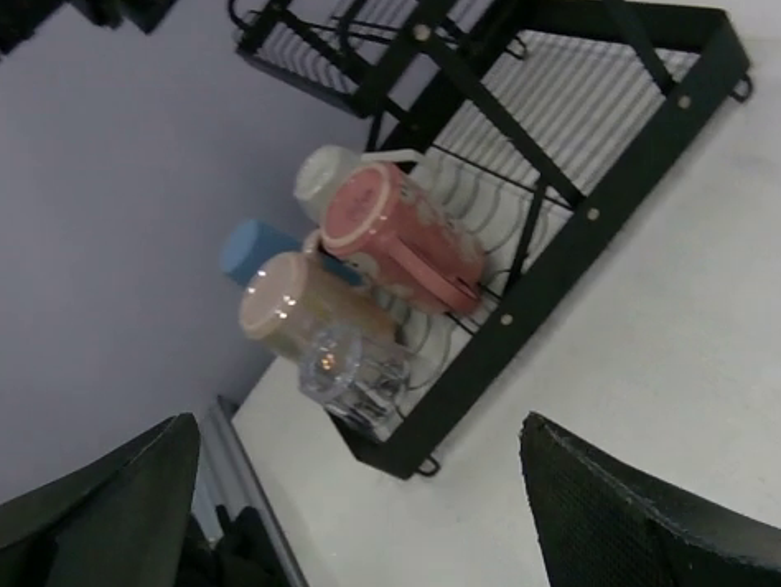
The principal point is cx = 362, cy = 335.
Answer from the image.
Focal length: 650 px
Q1. Taking the camera as the origin, where is the pink mug? Express it as x, y, z in millimeters along x right, y down, z forward.
A1. 17, -80, 480

